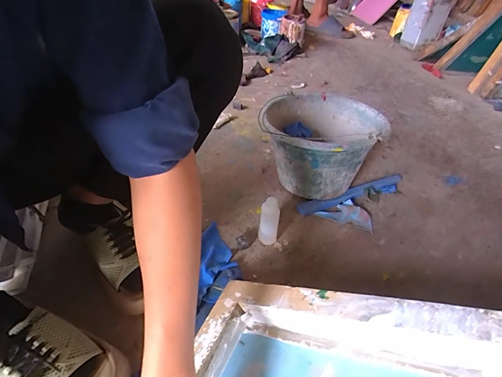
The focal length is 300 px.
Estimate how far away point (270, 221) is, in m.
0.509
